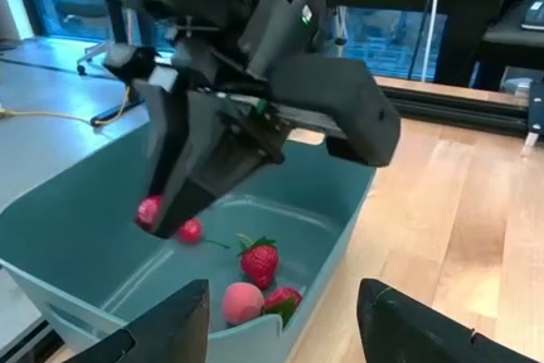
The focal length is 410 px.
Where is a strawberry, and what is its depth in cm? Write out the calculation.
Location: (258, 255)
Edges: (240, 262), (277, 264)
Size in the image = √((277 - 240)² + (264 - 262)²) = 37 px
Actual size ≈ 3.1 cm
Depth = focal length · actual size / size in the image = 410 · 3.1 / 37 = 34.4 cm
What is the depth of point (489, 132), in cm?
57.6
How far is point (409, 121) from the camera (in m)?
0.615
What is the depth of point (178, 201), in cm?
21.5
